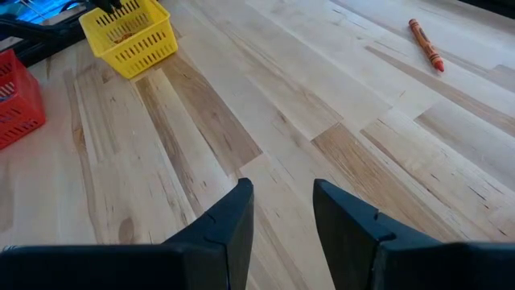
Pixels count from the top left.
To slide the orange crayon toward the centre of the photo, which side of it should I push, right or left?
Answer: Right
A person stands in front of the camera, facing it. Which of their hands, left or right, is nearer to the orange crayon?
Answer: Left
